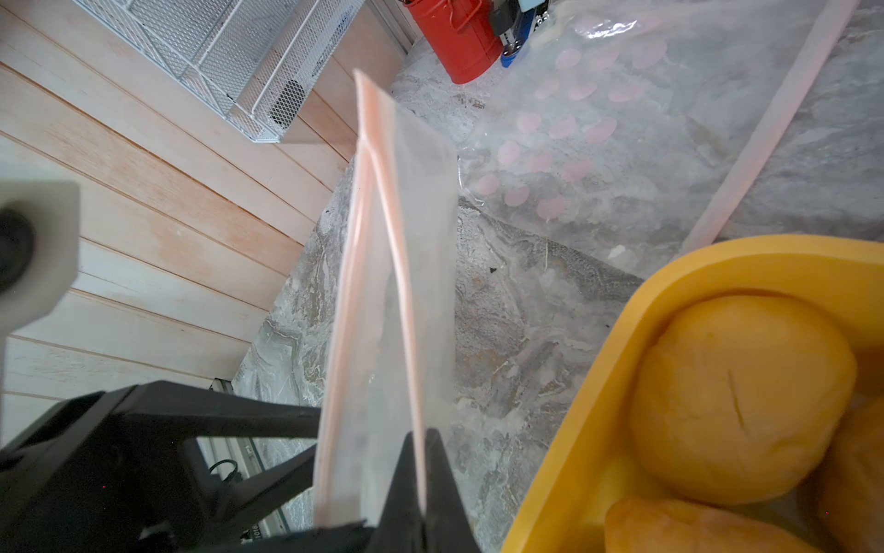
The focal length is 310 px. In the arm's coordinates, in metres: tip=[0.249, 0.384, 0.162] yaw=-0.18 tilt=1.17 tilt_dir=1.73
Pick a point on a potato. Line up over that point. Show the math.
Potato: at (747, 373)
Spot straight below the gripper: (571, 473)
Error right in the image ≈ 0.091 m
Error up in the image ≈ 0.026 m
Image right, in the arm's axes = (cos(yaw), sin(yaw)) = (cos(-0.18), sin(-0.18)) = (0.984, -0.179)
Image up, in the arm's axes = (-sin(yaw), cos(yaw)) = (0.179, 0.984)
Move = error right × image right + error up × image up = 0.091 × (0.984, -0.179) + 0.026 × (0.179, 0.984) = (0.094, 0.009) m
Target = tip + move = (0.249, 0.384) + (0.094, 0.009) = (0.343, 0.393) m
Distance to move = √(0.094² + 0.009²) = 0.094 m
Lined up to begin with (within 0.02 m)? 0.094 ≥ 0.02, so no
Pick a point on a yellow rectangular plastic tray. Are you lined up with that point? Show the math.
Yellow rectangular plastic tray: at (698, 277)
Spot straight below the gripper: (571, 473)
Error right in the image ≈ 0.091 m
Error up in the image ≈ 0.064 m
Image right, in the arm's axes = (cos(yaw), sin(yaw)) = (cos(-0.18), sin(-0.18)) = (0.984, -0.179)
Image up, in the arm's axes = (-sin(yaw), cos(yaw)) = (0.179, 0.984)
Move = error right × image right + error up × image up = 0.091 × (0.984, -0.179) + 0.064 × (0.179, 0.984) = (0.101, 0.047) m
Target = tip + move = (0.249, 0.384) + (0.101, 0.047) = (0.350, 0.431) m
Distance to move = √(0.101² + 0.047²) = 0.111 m
Lined up (within 0.02 m)? 0.111 ≥ 0.02, so no
